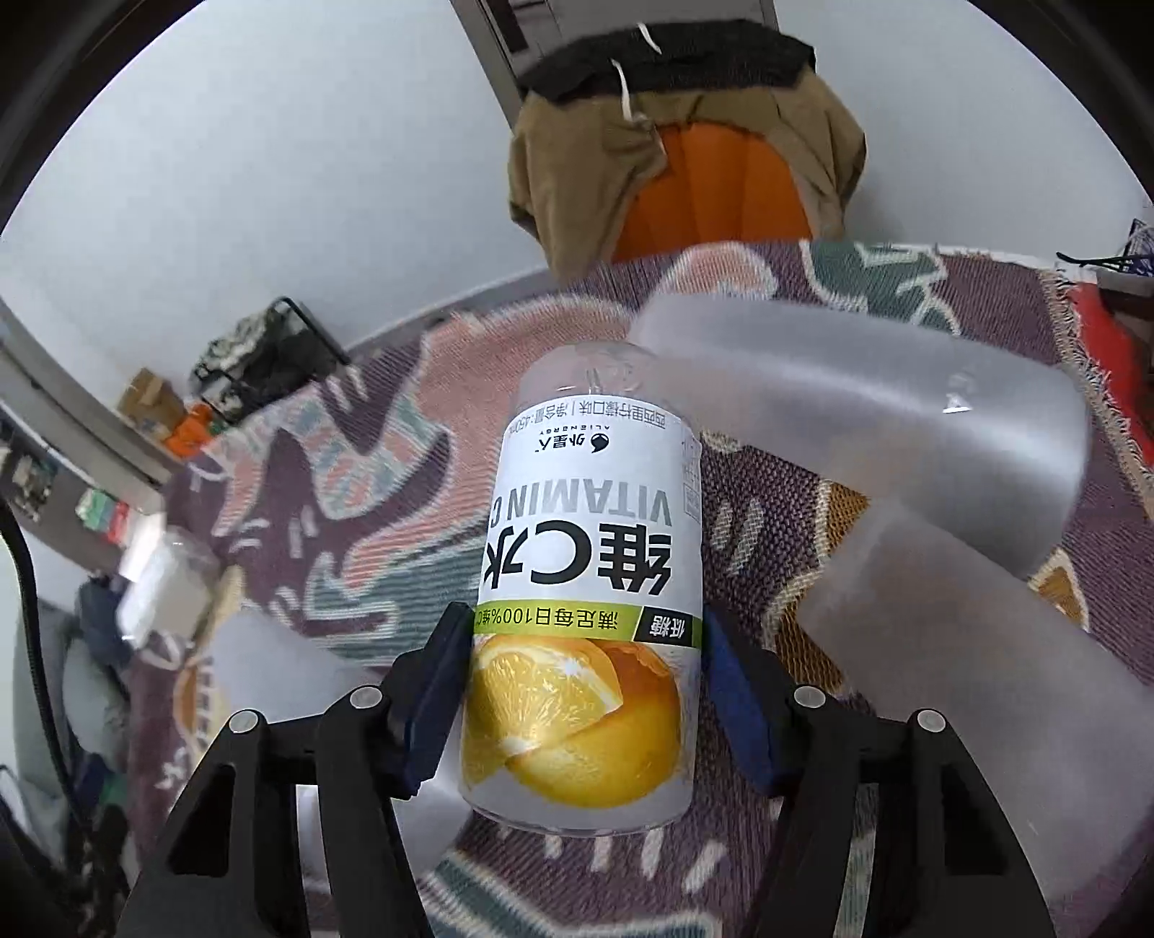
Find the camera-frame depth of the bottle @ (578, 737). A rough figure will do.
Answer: about 3 inches
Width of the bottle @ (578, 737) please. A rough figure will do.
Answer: about 2 inches
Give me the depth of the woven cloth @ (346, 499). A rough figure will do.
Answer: about 10 inches
